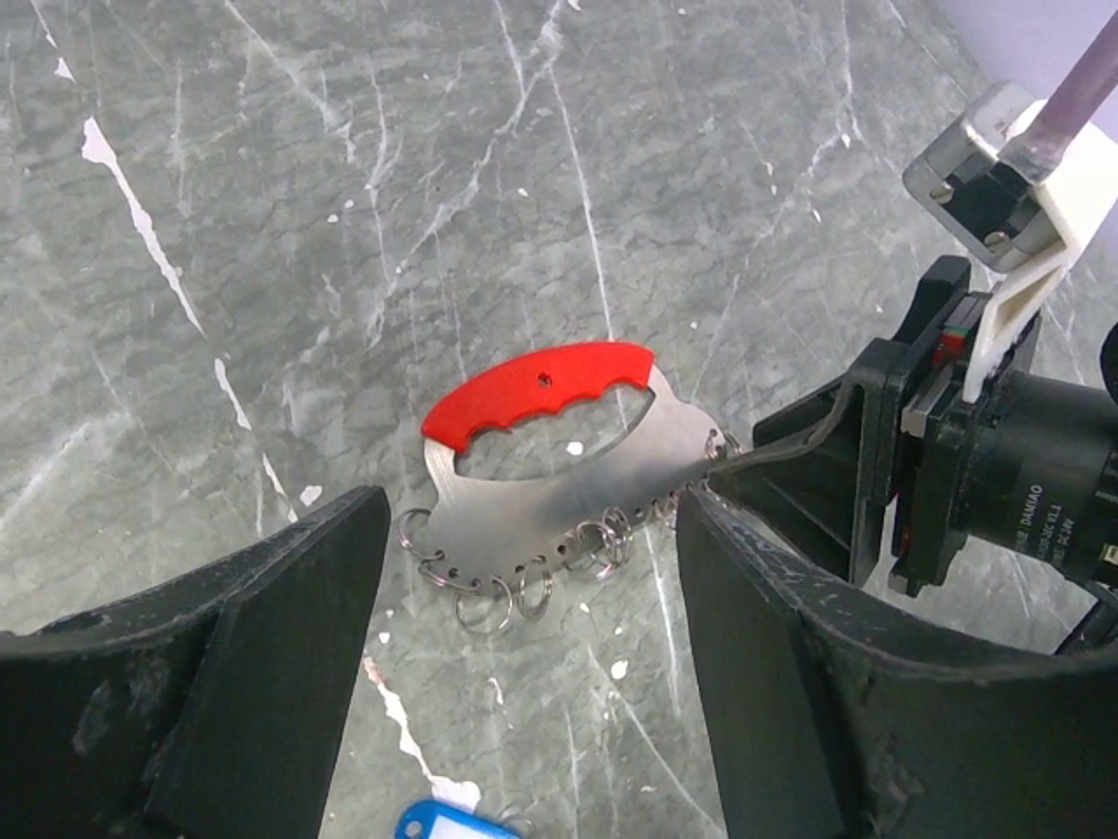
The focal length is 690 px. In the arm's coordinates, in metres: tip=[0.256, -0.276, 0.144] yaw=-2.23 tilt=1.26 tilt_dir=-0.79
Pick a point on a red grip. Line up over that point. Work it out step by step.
Red grip: pixel (537, 383)
Going straight down, the gripper lands at: (440, 586)
Gap right in the image ≈ 0.036 m
Gap up in the image ≈ 0.089 m
Image right, in the arm's axes = (cos(yaw), sin(yaw)) = (cos(-2.23), sin(-2.23)) = (-0.612, -0.790)
Image up, in the arm's axes = (-sin(yaw), cos(yaw)) = (0.790, -0.612)
Move = gap right × image right + gap up × image up = 0.036 × (-0.612, -0.790) + 0.089 × (0.790, -0.612) = (0.048, -0.083) m
Target = tip + move = (0.256, -0.276) + (0.048, -0.083) = (0.304, -0.359) m
Distance to move = √(0.048² + (-0.083)²) = 0.096 m
Already lined up (within 0.02 m)? 0.096 ≥ 0.02, so no
